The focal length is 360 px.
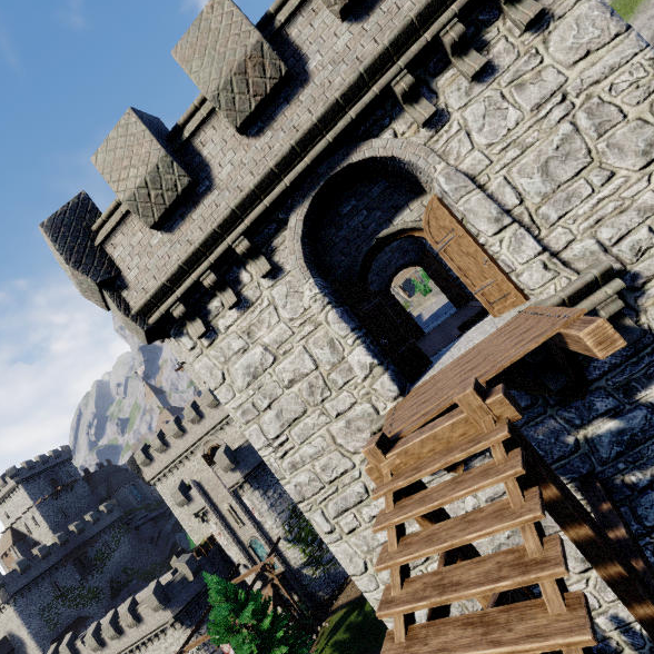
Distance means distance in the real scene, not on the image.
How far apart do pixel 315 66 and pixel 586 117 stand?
14.9ft

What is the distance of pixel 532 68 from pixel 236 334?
278 inches

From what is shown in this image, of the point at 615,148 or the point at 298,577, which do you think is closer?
the point at 615,148

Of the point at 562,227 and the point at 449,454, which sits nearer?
the point at 449,454

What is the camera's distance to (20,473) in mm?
62364

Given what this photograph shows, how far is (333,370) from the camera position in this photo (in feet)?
23.5

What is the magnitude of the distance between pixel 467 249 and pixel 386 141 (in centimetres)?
251

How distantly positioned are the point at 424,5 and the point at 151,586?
43.8 meters

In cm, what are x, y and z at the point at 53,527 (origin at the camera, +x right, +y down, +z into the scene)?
(-4889, 3594, 6132)

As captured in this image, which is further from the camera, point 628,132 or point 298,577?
point 298,577

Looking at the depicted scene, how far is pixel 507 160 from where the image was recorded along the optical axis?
6.16 meters

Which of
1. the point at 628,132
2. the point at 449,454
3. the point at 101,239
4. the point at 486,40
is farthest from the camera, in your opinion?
the point at 101,239

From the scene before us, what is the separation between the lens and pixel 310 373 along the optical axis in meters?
7.28

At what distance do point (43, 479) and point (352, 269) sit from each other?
84131mm

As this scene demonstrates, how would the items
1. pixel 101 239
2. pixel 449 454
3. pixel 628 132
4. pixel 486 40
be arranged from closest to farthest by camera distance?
pixel 449 454 → pixel 628 132 → pixel 486 40 → pixel 101 239

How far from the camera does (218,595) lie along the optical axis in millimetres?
22077

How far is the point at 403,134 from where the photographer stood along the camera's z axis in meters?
6.53

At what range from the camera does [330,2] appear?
5.93 metres

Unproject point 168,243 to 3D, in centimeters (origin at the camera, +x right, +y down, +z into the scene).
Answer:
(-330, -173, 731)

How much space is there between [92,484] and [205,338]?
84052 millimetres

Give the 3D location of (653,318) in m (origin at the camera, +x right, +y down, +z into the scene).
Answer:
(5.17, -0.12, 5.82)

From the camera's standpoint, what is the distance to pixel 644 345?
19.3 ft

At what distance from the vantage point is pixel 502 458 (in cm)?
338
